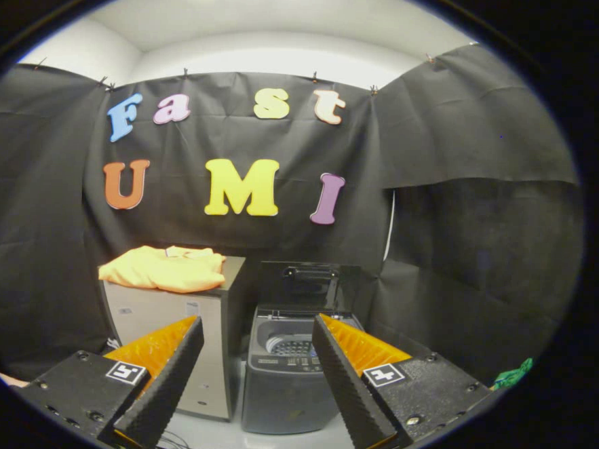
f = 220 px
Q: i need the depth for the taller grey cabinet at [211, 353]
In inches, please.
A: 18.5 inches
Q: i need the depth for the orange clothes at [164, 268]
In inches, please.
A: 17.7 inches
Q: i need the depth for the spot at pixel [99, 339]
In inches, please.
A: 29.5 inches
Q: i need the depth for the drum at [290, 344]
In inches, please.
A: 27.0 inches
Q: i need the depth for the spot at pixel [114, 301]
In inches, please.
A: 15.2 inches
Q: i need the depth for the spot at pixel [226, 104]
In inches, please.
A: 36.7 inches
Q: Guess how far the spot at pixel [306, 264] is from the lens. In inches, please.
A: 28.8 inches
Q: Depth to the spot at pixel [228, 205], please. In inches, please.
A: 39.8 inches
